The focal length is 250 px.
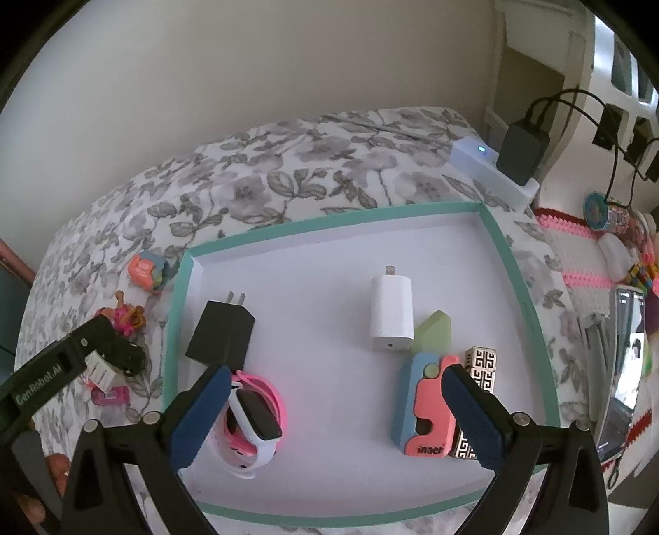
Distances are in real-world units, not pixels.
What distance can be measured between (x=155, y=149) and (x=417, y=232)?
1.864 ft

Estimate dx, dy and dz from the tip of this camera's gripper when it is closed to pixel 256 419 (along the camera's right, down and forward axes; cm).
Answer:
(-4.7, 3.9, 0.1)

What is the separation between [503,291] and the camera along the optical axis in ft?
0.608

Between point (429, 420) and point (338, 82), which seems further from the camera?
point (338, 82)

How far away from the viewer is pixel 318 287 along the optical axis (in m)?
0.210

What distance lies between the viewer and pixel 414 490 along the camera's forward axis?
0.130m

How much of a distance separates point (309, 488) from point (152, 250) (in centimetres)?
32.4

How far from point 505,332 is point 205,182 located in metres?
0.410

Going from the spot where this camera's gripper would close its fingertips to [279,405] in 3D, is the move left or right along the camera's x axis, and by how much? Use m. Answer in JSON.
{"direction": "left", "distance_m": 0.038}

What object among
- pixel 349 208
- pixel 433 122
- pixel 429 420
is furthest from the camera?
pixel 433 122

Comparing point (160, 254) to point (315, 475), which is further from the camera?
point (160, 254)

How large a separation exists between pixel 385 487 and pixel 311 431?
0.068 m

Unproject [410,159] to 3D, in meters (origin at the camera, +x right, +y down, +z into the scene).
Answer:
(0.094, -0.162, 0.275)

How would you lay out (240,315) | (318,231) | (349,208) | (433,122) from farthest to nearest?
1. (433,122)
2. (349,208)
3. (318,231)
4. (240,315)

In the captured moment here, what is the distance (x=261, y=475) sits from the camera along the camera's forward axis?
148 millimetres

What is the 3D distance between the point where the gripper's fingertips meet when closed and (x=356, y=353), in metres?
0.056

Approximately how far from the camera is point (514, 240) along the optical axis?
0.208 meters

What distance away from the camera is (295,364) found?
18.5 centimetres

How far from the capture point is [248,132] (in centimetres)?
37.1

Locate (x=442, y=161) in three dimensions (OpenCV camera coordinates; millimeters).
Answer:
(137, -162, 270)

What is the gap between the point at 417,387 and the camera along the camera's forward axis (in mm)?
147

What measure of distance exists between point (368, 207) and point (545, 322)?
8.19 inches

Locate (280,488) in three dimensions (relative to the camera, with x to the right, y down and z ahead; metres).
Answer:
(-0.039, 0.147, 0.142)

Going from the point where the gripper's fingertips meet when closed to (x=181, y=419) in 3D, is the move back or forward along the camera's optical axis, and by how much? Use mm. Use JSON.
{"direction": "back", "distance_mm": 66}

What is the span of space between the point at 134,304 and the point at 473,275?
1.209 feet

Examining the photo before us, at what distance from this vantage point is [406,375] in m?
0.156

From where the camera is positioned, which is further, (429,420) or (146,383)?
(146,383)
